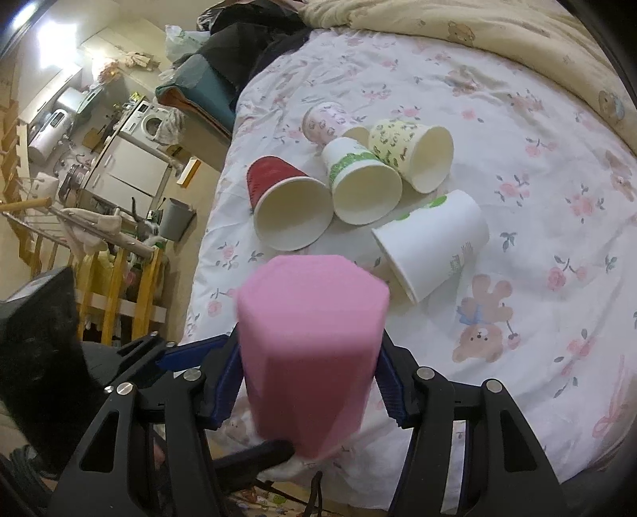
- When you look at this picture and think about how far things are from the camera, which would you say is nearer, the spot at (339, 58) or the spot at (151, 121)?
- The spot at (339, 58)
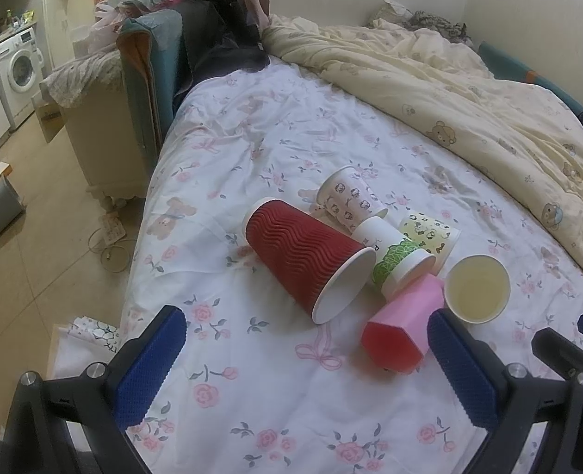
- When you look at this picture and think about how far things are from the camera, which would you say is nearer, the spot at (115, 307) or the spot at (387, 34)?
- The spot at (115, 307)
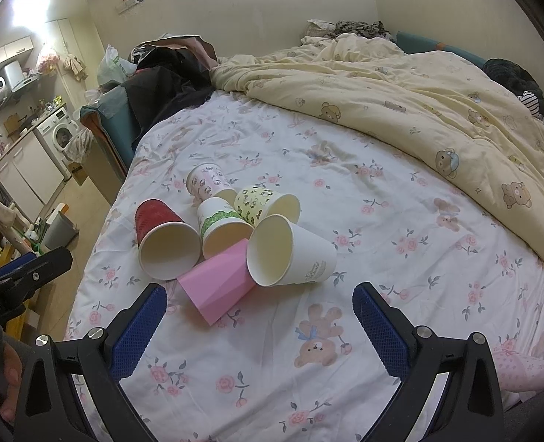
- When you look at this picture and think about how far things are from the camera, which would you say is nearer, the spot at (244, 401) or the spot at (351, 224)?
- The spot at (244, 401)
